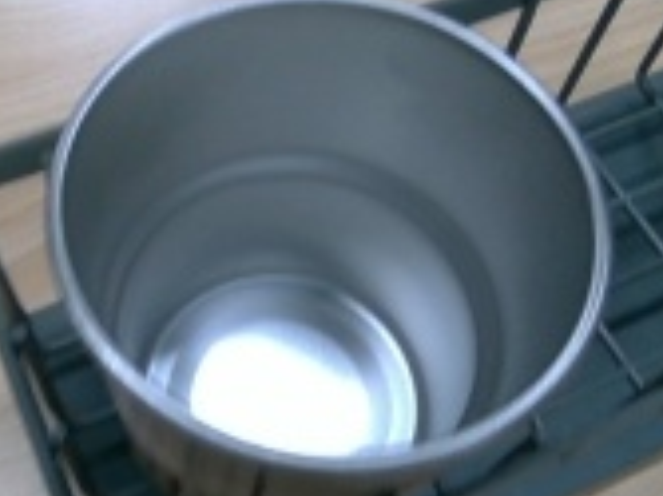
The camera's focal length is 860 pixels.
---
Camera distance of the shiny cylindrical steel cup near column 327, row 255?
17.7 cm.

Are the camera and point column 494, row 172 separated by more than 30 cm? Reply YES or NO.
NO.

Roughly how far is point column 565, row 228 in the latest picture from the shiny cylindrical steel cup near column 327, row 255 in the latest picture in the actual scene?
5.3 cm.

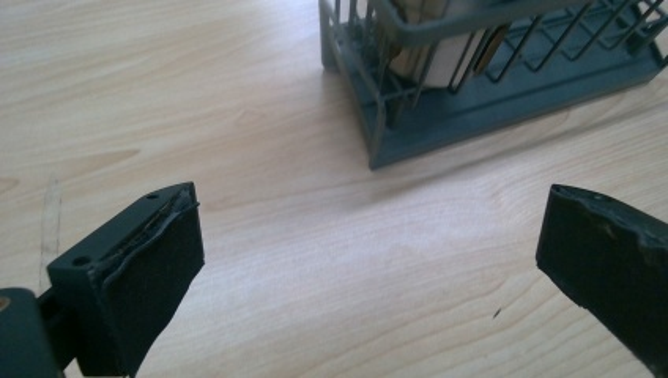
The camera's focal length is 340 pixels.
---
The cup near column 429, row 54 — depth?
16.5 cm.

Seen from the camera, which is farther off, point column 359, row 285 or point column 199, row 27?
Point column 199, row 27.

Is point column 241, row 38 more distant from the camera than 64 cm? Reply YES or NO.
NO.

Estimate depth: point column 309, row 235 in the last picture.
19.9 cm.

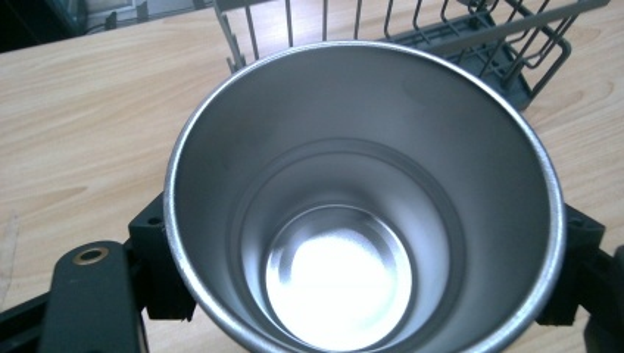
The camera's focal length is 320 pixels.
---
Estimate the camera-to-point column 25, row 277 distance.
21.7 cm.

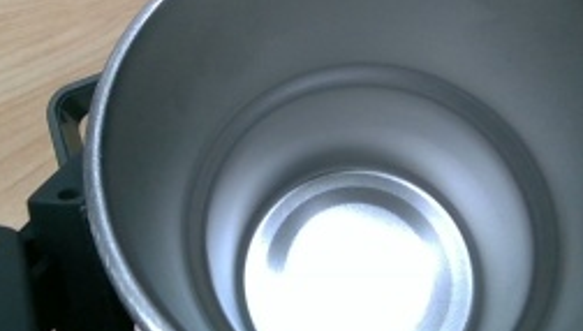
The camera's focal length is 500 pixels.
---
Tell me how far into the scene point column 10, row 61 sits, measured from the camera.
23.2 cm.

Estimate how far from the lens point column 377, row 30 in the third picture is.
33.5 cm.

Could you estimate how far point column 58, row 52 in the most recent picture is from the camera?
23.1 cm.

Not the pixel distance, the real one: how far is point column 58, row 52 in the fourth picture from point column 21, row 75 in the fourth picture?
1.9 cm.

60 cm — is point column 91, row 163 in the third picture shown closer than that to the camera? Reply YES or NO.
YES.

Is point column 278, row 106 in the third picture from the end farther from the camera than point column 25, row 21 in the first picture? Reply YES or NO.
NO.

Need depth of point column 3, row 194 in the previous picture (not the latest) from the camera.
24.8 cm.

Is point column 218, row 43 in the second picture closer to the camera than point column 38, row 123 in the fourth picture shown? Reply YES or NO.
NO.

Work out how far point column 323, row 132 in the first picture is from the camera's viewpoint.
16.4 cm.

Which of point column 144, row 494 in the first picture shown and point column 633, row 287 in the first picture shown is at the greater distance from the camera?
Point column 633, row 287 in the first picture shown.

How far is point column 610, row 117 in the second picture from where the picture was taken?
24.0 cm.

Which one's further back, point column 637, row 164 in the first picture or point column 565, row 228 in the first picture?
Point column 637, row 164 in the first picture.

